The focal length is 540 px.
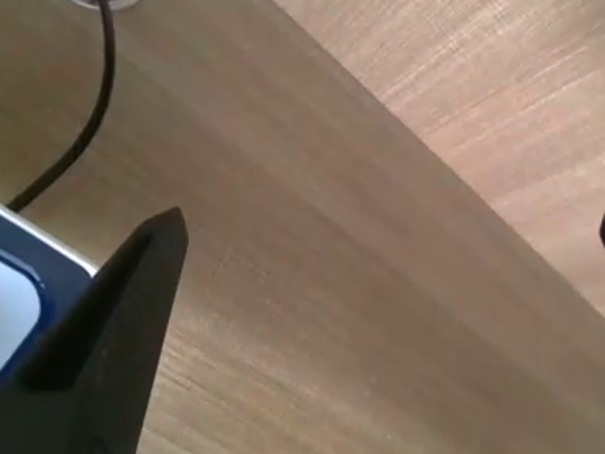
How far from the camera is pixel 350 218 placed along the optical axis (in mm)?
371

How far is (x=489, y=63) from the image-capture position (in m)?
0.35

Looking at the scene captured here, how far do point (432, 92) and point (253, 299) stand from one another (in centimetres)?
20.5

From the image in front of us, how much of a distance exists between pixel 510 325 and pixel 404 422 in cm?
16.1

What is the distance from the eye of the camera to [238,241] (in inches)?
12.23

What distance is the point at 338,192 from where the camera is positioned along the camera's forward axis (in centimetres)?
37.1

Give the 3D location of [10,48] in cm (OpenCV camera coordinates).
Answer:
(-13.6, -8.3, 26.7)

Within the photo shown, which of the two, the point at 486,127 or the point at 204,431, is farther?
the point at 486,127

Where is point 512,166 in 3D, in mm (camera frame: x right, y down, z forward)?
(172, -50, 427)

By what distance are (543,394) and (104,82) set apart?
0.41m

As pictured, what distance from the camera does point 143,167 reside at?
0.29 meters

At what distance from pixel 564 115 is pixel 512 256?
15.4 centimetres

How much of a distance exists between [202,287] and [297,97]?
0.16 m

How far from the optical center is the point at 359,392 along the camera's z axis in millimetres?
329

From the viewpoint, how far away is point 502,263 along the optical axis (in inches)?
18.34

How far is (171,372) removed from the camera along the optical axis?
264mm

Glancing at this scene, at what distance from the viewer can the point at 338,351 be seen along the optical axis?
1.081 feet

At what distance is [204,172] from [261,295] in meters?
0.08

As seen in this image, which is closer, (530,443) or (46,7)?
(46,7)

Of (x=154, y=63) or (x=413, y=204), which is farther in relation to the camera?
(x=413, y=204)

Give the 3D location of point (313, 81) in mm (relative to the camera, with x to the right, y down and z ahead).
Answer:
(9, -104, 388)
